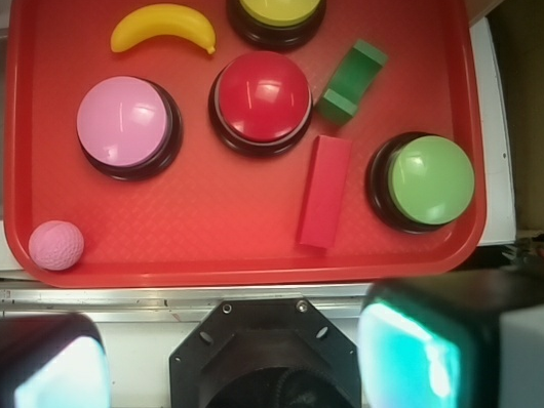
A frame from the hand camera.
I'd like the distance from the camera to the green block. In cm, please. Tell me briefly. From the viewpoint of this photo, the green block is 30.9cm away.
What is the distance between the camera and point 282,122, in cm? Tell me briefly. The range from the camera to point 282,122 is 27.6cm.
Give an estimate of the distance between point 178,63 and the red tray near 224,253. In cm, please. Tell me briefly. The real-world distance between point 178,63 and the red tray near 224,253 is approximately 17.8cm.
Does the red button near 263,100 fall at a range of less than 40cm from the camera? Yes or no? Yes.
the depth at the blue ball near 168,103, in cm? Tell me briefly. There isn't a blue ball in this view.
